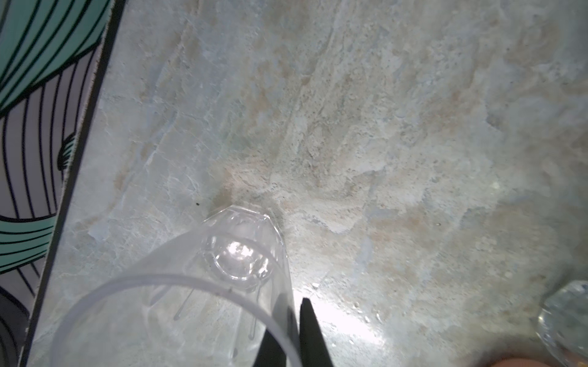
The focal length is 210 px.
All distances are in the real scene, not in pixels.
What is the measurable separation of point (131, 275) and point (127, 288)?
0.041 feet

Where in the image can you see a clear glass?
(241, 254)

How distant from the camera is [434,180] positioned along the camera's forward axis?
149mm

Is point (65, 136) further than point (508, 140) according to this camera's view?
Yes

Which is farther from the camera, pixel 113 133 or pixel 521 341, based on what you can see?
pixel 521 341

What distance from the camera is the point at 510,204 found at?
0.151 m

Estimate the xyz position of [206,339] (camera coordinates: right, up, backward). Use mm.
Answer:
(-70, -120, -172)

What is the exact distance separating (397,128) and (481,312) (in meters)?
0.156

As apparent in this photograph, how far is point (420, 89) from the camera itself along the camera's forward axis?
140 mm

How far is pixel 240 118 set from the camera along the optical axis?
0.145m

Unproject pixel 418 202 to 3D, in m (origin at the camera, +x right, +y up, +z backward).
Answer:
(0.095, -0.011, -0.152)

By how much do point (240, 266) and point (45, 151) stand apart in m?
0.192

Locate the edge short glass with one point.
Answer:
(223, 270)

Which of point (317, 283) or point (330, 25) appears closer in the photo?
point (330, 25)

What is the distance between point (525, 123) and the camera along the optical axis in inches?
5.60

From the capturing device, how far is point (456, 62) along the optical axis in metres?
0.137

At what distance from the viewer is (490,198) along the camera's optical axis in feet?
0.495

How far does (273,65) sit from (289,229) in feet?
0.359

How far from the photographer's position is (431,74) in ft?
0.454
